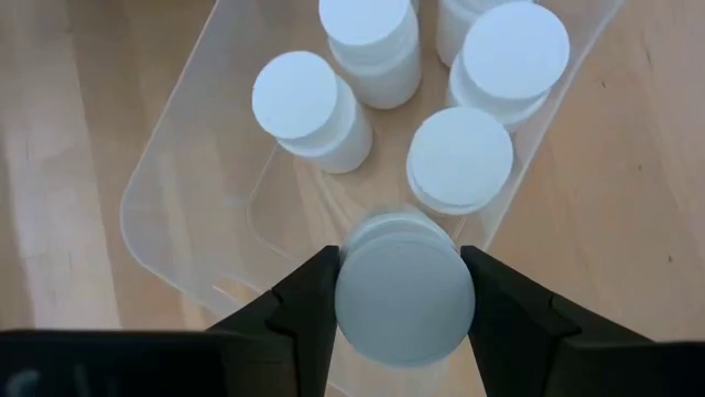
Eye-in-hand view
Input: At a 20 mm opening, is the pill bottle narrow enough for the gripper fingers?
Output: No
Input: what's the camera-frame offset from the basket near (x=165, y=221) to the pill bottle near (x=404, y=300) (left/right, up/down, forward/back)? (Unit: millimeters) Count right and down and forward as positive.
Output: 133, 12, -139
